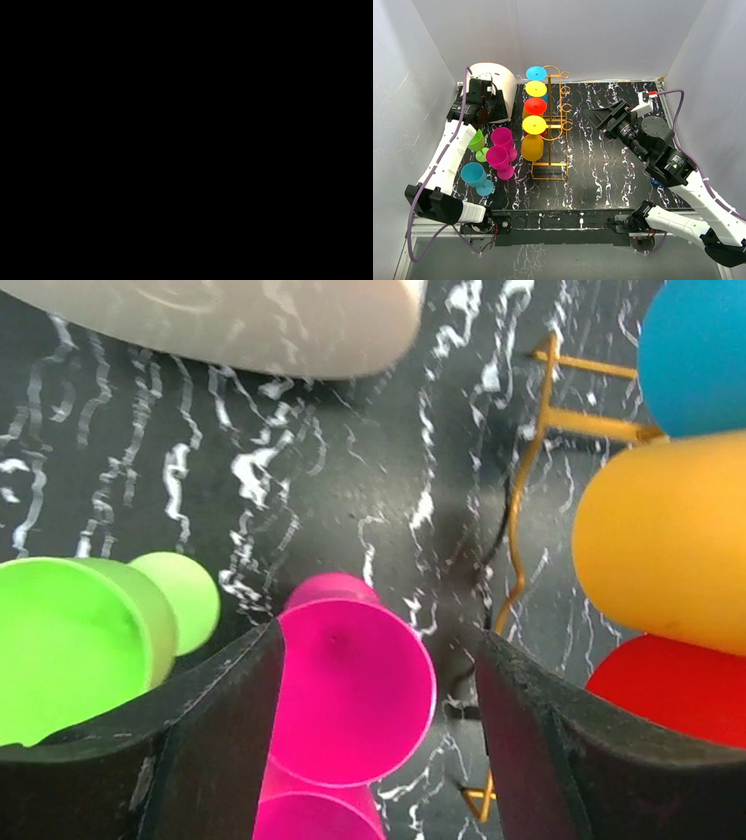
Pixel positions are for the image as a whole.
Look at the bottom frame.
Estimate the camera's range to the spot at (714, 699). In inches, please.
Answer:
6.8 in.
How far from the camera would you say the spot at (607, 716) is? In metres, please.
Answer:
0.080 m.
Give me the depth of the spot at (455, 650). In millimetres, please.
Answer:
398 mm.
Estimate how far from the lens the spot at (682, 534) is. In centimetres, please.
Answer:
16.3 cm.
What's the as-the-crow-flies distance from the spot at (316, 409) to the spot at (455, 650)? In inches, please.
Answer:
8.0 in.
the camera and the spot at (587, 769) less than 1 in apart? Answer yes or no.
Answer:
No.
